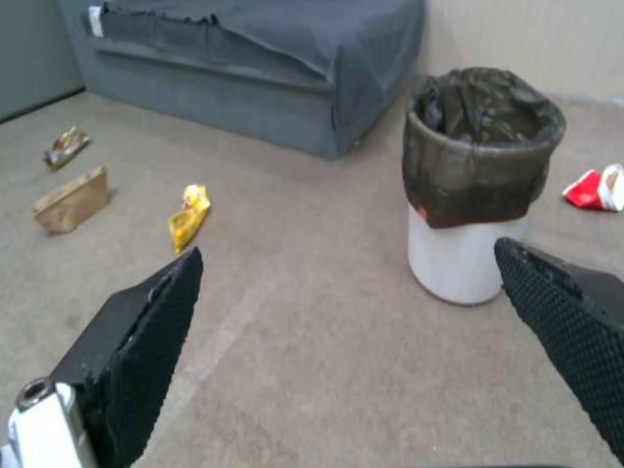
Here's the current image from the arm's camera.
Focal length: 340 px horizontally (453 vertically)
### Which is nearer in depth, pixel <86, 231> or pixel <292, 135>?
pixel <86, 231>

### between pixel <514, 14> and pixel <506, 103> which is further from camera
pixel <514, 14>

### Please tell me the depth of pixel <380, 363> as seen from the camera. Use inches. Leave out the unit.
24.1

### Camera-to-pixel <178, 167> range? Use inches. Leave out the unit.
44.9

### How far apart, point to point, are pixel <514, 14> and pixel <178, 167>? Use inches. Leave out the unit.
53.7

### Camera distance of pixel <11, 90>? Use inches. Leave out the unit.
58.5

